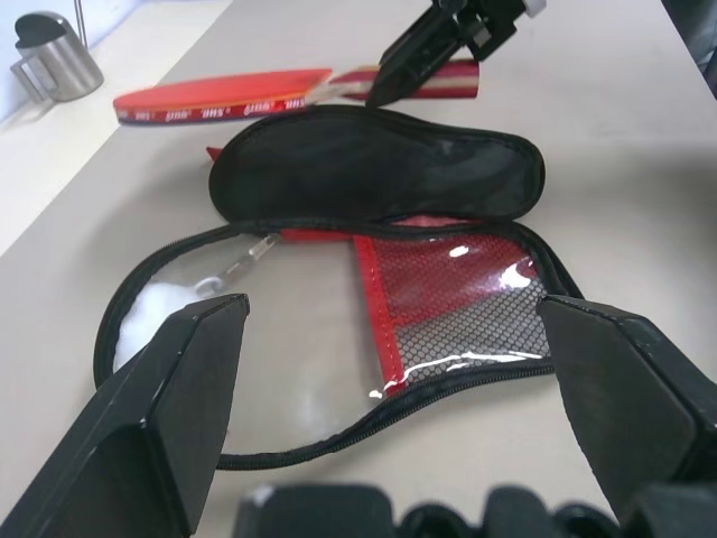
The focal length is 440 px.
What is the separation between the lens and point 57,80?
0.706 metres

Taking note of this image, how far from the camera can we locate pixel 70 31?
27.53 inches

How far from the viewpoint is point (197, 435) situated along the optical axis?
0.235ft

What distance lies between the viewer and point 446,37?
0.854ft

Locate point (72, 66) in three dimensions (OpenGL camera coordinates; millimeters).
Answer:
(-457, 328, -705)

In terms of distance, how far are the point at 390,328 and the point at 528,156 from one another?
16.5 centimetres

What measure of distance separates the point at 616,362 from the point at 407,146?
270 mm

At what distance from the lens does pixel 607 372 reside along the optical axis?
76 mm

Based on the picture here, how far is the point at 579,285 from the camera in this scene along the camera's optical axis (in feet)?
0.858

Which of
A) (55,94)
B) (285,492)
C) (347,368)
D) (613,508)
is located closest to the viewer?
(285,492)

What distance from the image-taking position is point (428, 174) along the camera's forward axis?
12.61 inches

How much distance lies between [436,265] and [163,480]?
22.9 centimetres

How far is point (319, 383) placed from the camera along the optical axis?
9.24 inches

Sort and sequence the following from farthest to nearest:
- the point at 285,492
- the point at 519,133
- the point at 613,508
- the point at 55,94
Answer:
the point at 55,94, the point at 519,133, the point at 613,508, the point at 285,492

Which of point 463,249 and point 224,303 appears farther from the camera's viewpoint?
point 463,249

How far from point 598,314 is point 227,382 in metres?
0.072

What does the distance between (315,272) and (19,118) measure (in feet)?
2.278

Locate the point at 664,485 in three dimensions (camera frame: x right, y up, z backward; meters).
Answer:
(0.044, -0.031, -0.063)

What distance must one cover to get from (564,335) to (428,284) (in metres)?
0.173

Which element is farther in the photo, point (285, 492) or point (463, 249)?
point (463, 249)

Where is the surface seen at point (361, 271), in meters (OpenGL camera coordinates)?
(0.002, -0.001, -0.279)

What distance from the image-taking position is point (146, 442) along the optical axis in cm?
5.9

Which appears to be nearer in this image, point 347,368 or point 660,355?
point 660,355
